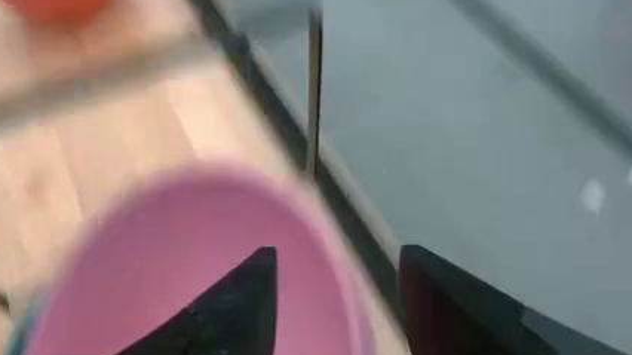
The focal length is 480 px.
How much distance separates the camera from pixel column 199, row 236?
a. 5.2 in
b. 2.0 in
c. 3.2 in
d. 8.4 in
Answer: d
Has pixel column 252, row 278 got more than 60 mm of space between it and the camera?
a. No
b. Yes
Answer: b
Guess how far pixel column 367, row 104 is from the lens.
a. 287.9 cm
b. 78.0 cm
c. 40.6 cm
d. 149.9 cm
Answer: d
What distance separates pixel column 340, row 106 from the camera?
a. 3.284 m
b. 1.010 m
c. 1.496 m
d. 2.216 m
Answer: c
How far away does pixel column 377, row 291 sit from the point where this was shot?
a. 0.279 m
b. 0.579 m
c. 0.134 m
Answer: a
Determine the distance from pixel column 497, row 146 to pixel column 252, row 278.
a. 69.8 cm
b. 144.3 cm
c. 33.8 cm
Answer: b
